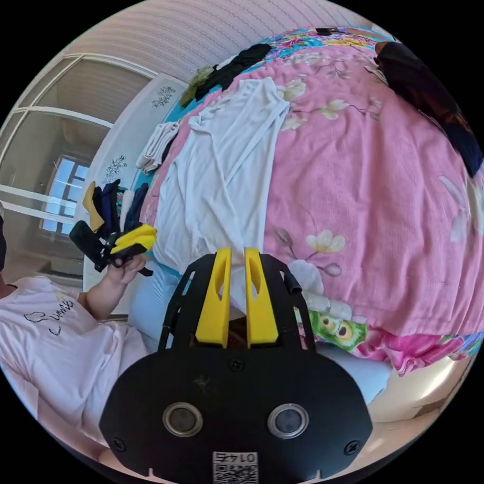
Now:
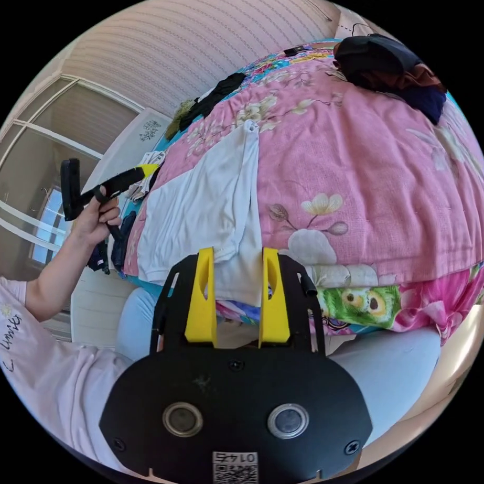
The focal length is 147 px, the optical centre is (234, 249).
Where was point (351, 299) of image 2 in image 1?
[326, 322]
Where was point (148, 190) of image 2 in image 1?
[160, 162]
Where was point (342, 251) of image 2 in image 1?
[329, 289]
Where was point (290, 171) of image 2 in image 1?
[304, 194]
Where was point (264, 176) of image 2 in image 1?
[277, 189]
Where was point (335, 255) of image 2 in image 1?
[323, 289]
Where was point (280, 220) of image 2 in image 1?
[284, 245]
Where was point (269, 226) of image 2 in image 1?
[273, 246]
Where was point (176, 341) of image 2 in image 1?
on the gripper
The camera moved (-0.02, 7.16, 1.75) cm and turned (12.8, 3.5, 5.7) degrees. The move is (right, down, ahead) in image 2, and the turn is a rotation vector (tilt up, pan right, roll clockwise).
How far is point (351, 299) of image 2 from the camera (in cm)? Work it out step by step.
In image 1: (326, 322)
Lens distortion: too large to triangulate
Depth by eye ≈ 13.6 cm
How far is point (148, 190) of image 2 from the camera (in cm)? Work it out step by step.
In image 1: (160, 162)
Lens distortion: too large to triangulate
Depth by eye ≈ 81.0 cm
